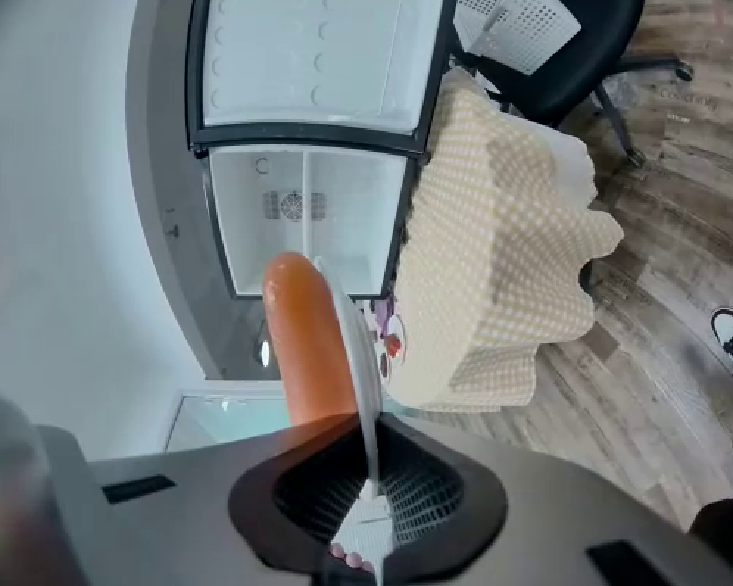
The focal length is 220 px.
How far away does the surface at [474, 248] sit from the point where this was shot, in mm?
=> 288 millimeters from the camera.
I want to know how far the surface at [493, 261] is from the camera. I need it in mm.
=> 262 millimeters.
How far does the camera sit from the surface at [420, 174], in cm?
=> Close to 45.0 centimeters.
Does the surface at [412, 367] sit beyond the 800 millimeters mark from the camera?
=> Nope
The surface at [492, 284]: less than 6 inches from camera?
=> Nope
